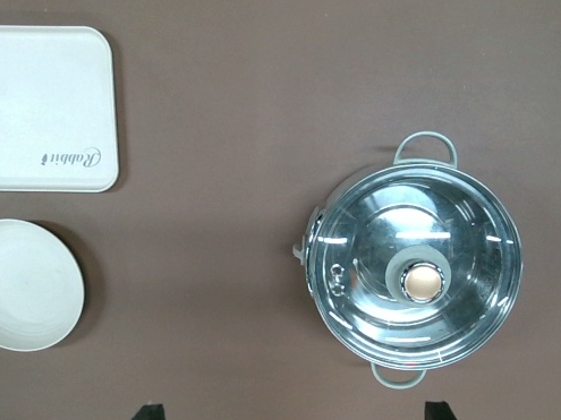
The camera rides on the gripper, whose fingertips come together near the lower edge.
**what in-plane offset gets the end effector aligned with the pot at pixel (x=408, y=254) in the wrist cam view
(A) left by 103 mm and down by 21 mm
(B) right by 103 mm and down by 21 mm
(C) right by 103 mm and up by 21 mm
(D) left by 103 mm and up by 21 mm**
C

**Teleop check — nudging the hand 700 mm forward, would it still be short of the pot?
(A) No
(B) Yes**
A

